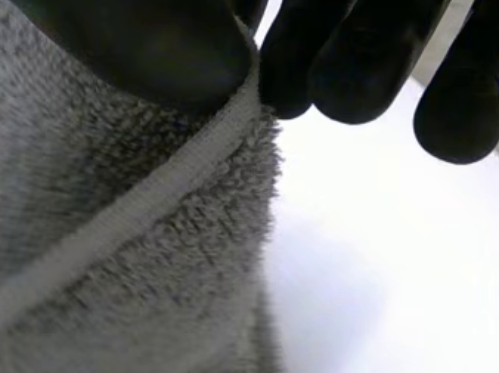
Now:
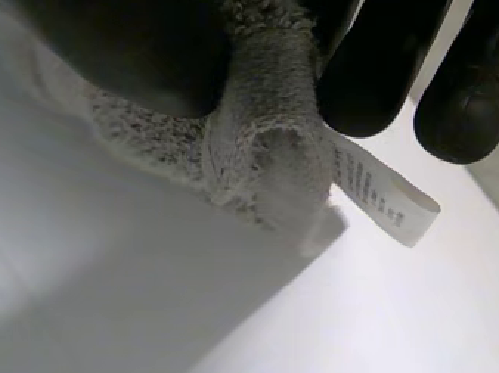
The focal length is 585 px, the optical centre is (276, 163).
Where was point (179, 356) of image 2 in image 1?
out of view
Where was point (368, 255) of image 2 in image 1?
out of view
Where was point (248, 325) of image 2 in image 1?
out of view
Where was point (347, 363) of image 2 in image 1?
out of view
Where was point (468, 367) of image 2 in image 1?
out of view
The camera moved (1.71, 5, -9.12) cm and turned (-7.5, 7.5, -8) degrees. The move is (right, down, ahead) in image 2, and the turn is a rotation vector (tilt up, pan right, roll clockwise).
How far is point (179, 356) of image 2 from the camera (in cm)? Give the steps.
Match in image 1: out of view, so can't triangulate
Depth ≈ 30.5 cm
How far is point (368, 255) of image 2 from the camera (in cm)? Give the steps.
Match in image 1: out of view, so can't triangulate
Depth ≈ 46.9 cm
